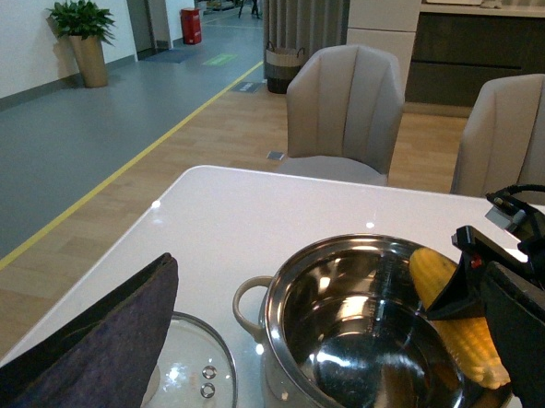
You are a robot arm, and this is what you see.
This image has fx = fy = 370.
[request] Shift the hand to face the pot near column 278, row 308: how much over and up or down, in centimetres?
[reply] Left 3 centimetres / down 21 centimetres
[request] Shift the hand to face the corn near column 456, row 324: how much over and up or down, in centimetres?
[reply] Right 12 centimetres / down 16 centimetres
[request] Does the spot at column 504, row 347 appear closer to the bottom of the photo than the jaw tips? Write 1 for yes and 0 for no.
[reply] 1
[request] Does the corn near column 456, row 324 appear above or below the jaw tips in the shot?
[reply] Below
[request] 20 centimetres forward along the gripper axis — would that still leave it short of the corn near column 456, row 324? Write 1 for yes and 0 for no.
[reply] 0
